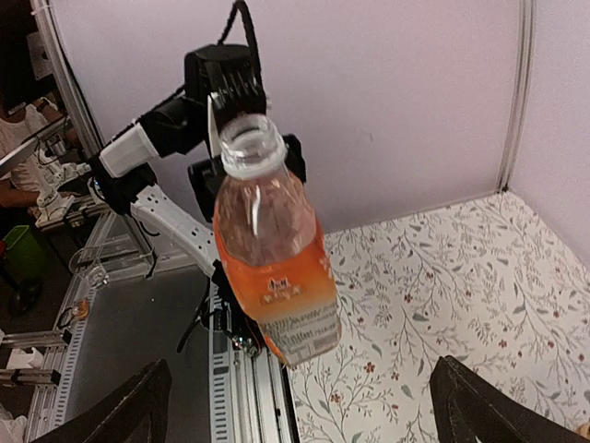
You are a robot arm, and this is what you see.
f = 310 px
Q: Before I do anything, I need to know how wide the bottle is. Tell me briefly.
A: That'd be about 5.4 centimetres.
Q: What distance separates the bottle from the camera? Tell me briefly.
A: It's roughly 14.6 centimetres from the lens.
